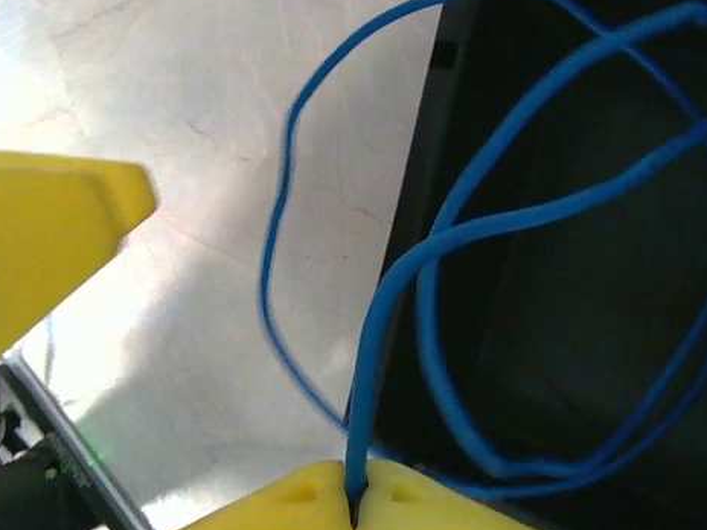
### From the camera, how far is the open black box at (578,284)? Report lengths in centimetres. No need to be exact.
21 centimetres

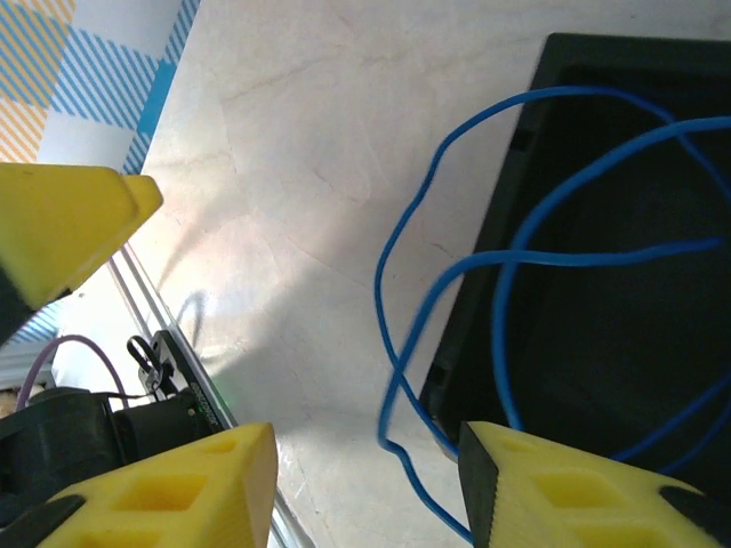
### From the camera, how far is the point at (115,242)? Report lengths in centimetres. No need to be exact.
12 centimetres

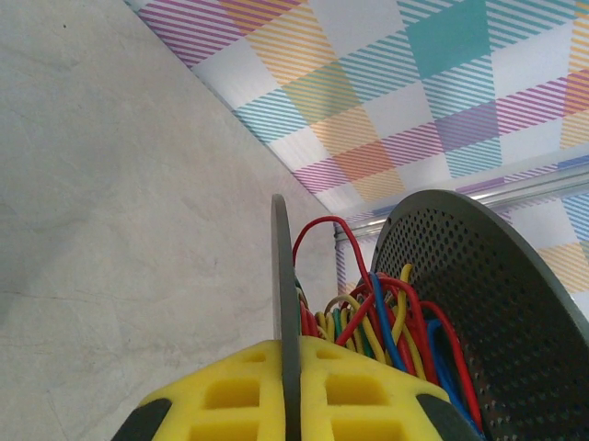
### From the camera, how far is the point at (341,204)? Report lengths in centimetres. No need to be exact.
78 centimetres

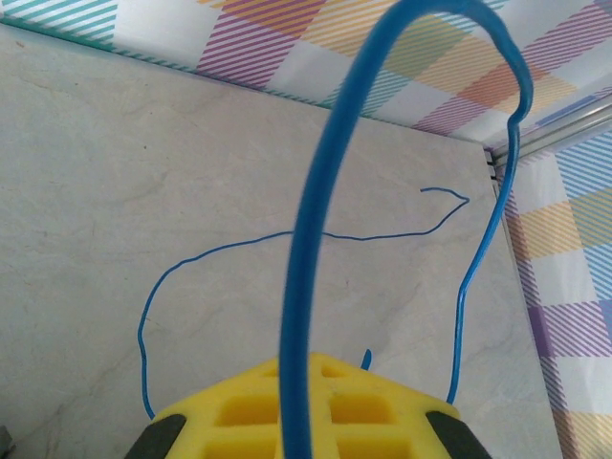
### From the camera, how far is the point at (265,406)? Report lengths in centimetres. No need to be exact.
7 centimetres

